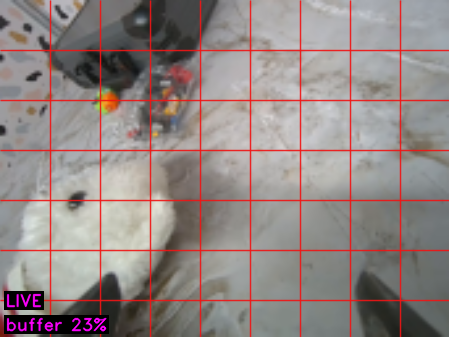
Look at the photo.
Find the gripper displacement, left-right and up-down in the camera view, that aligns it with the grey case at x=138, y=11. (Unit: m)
Left by 0.128 meters, up by 0.084 meters.
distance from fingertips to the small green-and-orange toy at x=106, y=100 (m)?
0.436 meters.
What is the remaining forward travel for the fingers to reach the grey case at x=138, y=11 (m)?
0.312 meters.
